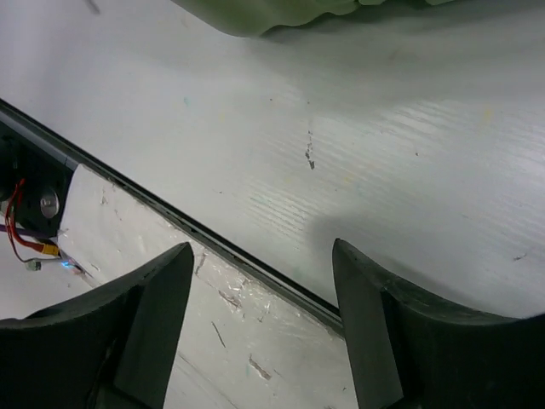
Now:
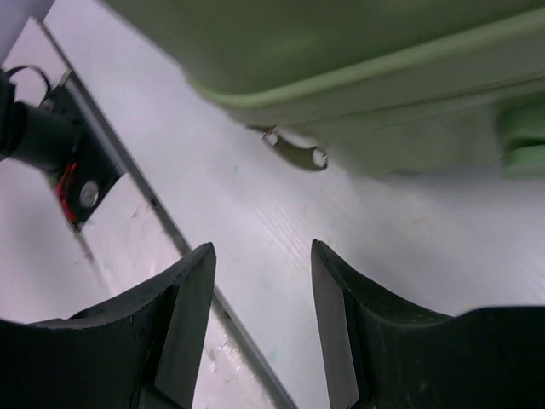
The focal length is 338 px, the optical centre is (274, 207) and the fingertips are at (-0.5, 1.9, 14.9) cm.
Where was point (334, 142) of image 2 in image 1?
out of view
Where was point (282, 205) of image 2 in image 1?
[247, 113]
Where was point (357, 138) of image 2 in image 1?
out of view
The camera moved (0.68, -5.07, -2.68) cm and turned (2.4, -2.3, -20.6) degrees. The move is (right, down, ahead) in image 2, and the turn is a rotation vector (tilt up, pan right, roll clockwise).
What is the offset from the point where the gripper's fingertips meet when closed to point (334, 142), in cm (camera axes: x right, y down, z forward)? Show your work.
In image 1: out of view, so can't triangulate
Depth ≈ 13.2 cm
Right of the camera = (x − centre x) × depth / focal length = (334 − 274) × 13.2 / 338 = 2.3 cm
Down from the camera = (y − centre y) × depth / focal length = (142 − 207) × 13.2 / 338 = -2.5 cm
Offset = (right, down, depth) − fingertips = (2.3, -2.5, 13.2) − (-0.5, 1.9, 14.9) = (2.8, -4.4, -1.7) cm
Would closing now pinch that exact spot? no
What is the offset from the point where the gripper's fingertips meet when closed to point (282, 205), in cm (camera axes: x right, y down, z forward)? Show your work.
In image 1: (247, 113)
Lens distortion: small
Corrected for the turn = (247, 113) rotated by (-2.4, 2.3, 20.6) degrees = (292, 127)
Shift in y = 127 − 205 = -78 px
Pixels from centre = 127 − 207 = -80 px
Depth = (focal length × move down − pixels from centre × move ahead) / shift = (338 × (-5.07) − (-80) × (-2.68)) / (-78) = (-1713.66 − 214.4) / (-78) = -1928.06 / (-78) = 24.7 cm
Right of the camera = (x − centre x) × depth / focal length = (282 − 274) × 24.7 / 338 = 0.6 cm
Down from the camera = (y − centre y) × depth / focal length = (205 − 207) × 24.7 / 338 = -0.1 cm
Offset = (right, down, depth) − fingertips = (0.6, -0.1, 24.7) − (-0.5, 1.9, 14.9) = (1.1, -2.0, 9.8) cm
Would closing now pinch that exact spot? no
